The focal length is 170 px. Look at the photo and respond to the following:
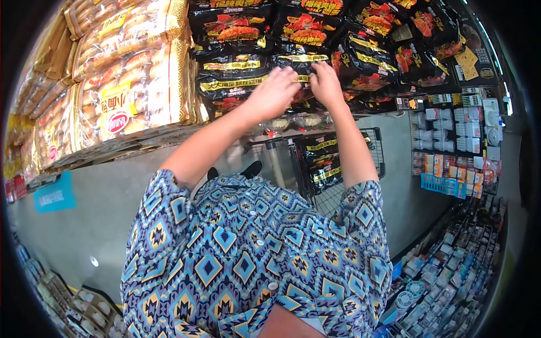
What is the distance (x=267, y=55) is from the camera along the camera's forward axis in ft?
1.421

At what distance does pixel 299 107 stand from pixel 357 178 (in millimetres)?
338

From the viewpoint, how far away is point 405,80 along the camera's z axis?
0.384 meters

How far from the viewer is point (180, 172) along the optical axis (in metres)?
0.281

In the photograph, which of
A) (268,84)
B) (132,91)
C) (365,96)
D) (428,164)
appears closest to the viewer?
(132,91)

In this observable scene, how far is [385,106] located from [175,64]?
2.895 ft

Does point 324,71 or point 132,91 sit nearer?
point 132,91

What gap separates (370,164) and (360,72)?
10.15 inches

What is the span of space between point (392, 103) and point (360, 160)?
0.587 meters

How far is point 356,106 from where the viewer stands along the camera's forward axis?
0.671 metres

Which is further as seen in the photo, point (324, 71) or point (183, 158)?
point (324, 71)

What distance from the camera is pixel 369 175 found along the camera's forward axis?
35.8 cm

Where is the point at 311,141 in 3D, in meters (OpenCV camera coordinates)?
(0.208, -0.135, 0.824)

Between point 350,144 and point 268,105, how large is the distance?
8.36 inches

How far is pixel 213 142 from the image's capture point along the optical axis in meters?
0.312

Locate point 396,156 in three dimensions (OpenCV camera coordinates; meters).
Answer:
(1.785, -0.170, 1.923)

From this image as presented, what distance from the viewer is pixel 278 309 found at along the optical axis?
147mm

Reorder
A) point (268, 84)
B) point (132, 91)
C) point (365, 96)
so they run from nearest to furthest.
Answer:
point (132, 91), point (268, 84), point (365, 96)

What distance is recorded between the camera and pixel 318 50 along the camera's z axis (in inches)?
18.46

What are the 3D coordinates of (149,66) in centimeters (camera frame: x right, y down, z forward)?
(-24.9, -21.4, 25.1)

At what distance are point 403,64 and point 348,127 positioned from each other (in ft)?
1.110

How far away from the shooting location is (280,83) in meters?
0.373
